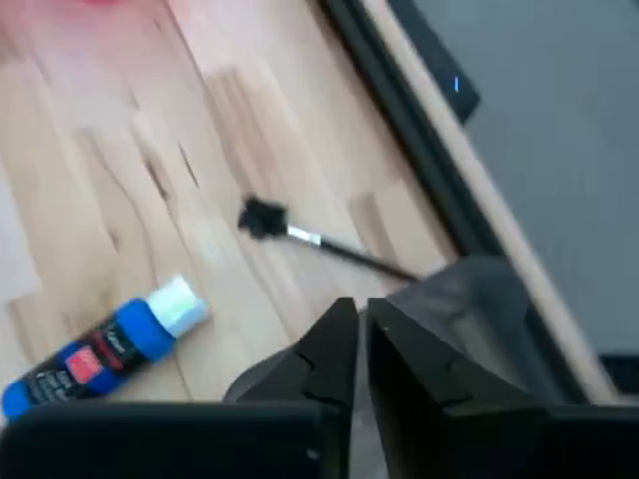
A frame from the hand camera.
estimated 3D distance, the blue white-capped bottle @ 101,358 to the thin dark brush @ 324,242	131 mm.
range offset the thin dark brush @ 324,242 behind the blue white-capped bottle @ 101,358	53 mm.
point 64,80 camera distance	276 mm.
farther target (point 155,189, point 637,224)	Point 637,224.
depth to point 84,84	276 mm.
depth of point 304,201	266 mm.
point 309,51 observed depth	293 mm.
